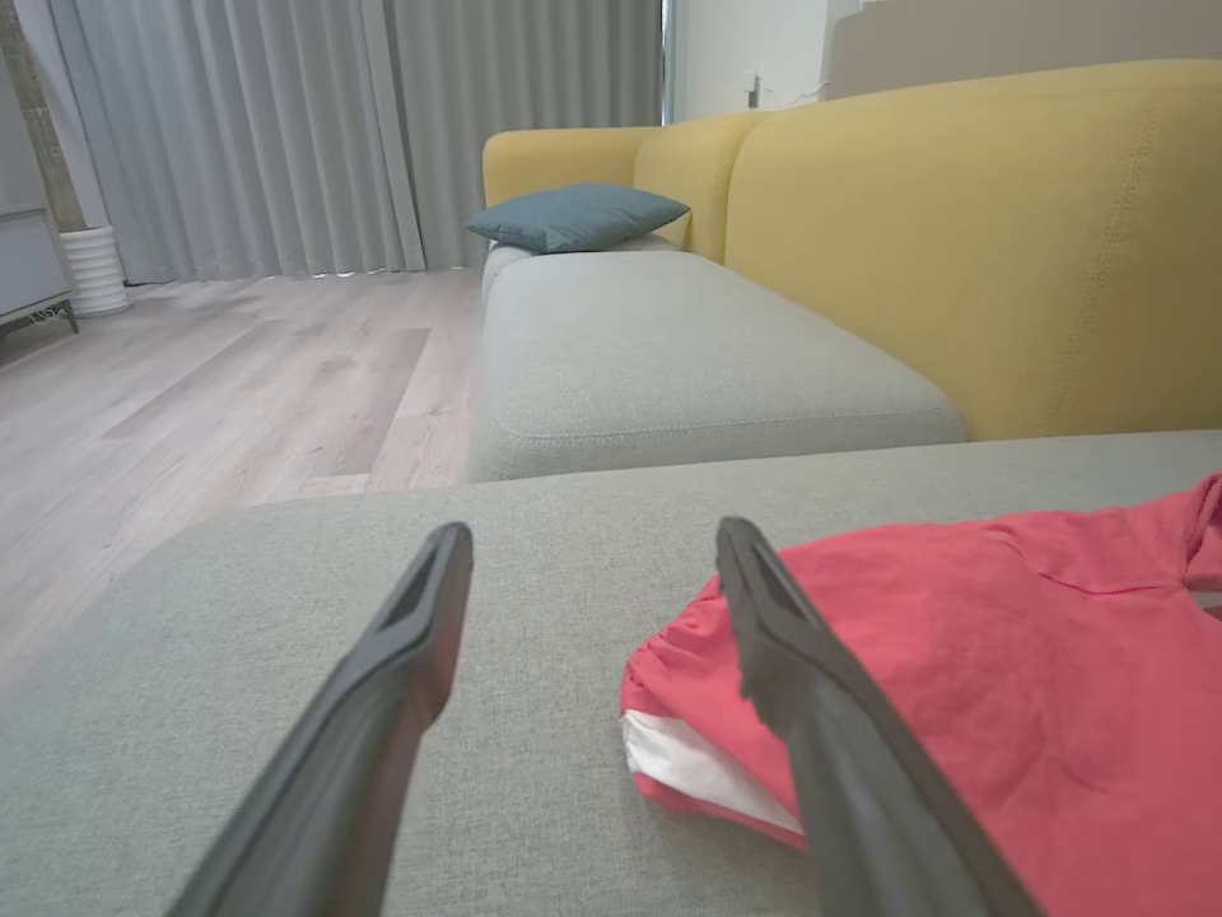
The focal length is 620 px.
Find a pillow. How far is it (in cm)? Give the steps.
Pixel: (574, 213)
Edge pixels: (466, 225), (688, 211)
Size in the image = sqrt((688 - 466)^2 + (225 - 211)^2) = 222 px
Actual size ≈ 65.3 cm
Distance = focal length * actual size / size in the image = 620 * 65.3 / 222 = 182.4 cm
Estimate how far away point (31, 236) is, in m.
2.251
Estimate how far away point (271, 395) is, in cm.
176.2
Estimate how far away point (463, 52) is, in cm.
316.0
